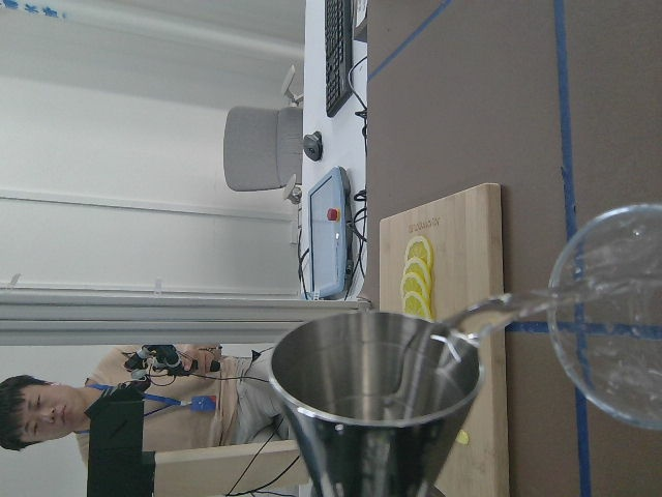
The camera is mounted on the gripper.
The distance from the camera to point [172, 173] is 2.606 m.
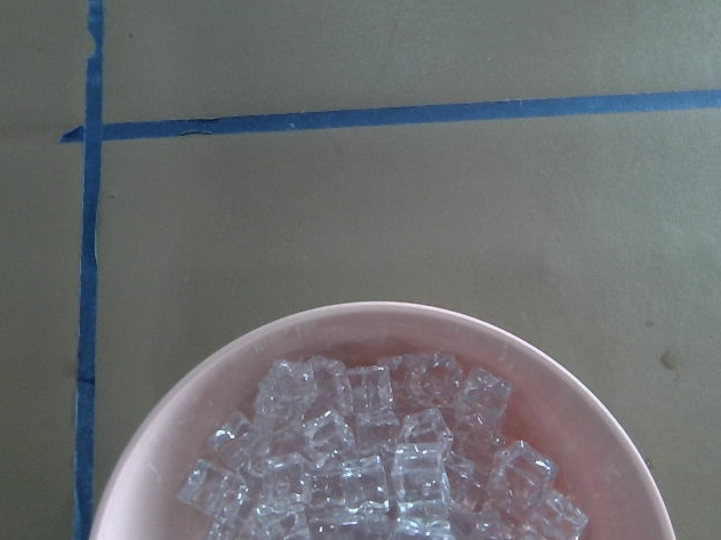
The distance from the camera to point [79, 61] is 0.309 m.
